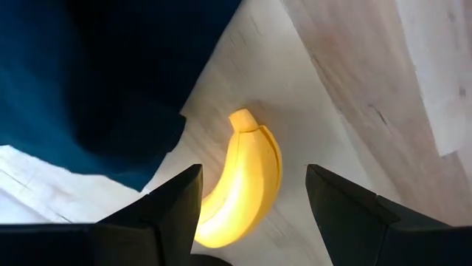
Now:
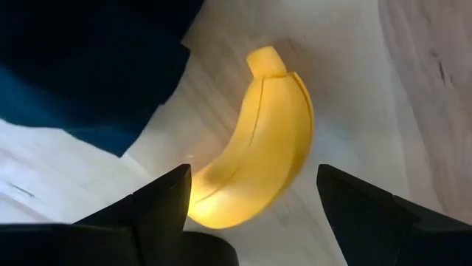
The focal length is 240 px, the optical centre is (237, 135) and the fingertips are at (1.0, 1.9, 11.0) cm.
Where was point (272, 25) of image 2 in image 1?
[245, 92]
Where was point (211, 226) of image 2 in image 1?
[211, 246]
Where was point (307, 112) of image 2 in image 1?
[274, 154]
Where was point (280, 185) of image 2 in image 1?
[259, 205]
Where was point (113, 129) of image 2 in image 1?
[134, 171]
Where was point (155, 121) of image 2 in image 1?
[165, 164]
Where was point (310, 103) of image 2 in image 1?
[276, 148]
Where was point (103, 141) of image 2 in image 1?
[128, 180]
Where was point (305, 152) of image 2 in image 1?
[276, 184]
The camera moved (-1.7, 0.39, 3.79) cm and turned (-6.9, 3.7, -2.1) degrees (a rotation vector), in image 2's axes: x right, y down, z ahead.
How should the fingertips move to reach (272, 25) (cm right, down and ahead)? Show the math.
Match in image 1: (245, 92)
Lens distortion: small
Without the rotation = (245, 92) rotated by (6.9, -3.7, 2.1) degrees = (232, 61)
Disparity in x = 232 − 272 = -40 px
Pixels from centre = 232 − 237 = -5 px
Depth = (focal length × move right − pixels from centre × move ahead) ÷ disparity = (240 × (-1.7) − (-5) × 3.79) ÷ (-40) = (-408 − (-18.95)) ÷ (-40) = -389.05 ÷ (-40) = 9.7 cm
Right of the camera = (x − centre x) × depth ÷ focal length = (272 − 237) × 9.7 ÷ 240 = 1.4 cm
Down from the camera = (y − centre y) × depth ÷ focal length = (25 − 135) × 9.7 ÷ 240 = -4.4 cm
From the fingertips = (right, down, depth) − fingertips = (1.4, -4.4, 9.7) − (1.0, 1.9, 11.0) = (0.4, -6.3, -1.3) cm
Would the fingertips close on that exact spot? no
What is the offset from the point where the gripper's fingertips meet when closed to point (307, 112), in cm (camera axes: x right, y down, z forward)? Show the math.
Match in image 1: (274, 154)
Lens distortion: small
Without the rotation = (274, 154) rotated by (6.9, -3.7, 2.1) degrees = (258, 126)
Disparity in x = 258 − 307 = -49 px
Pixels from centre = 258 − 237 = 21 px
Depth = (focal length × move right − pixels from centre × move ahead) ÷ disparity = (240 × (-1.7) − 21 × 3.79) ÷ (-49) = (-408 − 79.59) ÷ (-49) = -487.59 ÷ (-49) = 10.0 cm
Right of the camera = (x − centre x) × depth ÷ focal length = (307 − 237) × 10.0 ÷ 240 = 2.9 cm
Down from the camera = (y − centre y) × depth ÷ focal length = (112 − 135) × 10.0 ÷ 240 = -1.0 cm
From the fingertips = (right, down, depth) − fingertips = (2.9, -1.0, 10.0) − (1.0, 1.9, 11.0) = (1.9, -2.9, -1.0) cm
Would the fingertips close on that exact spot? no
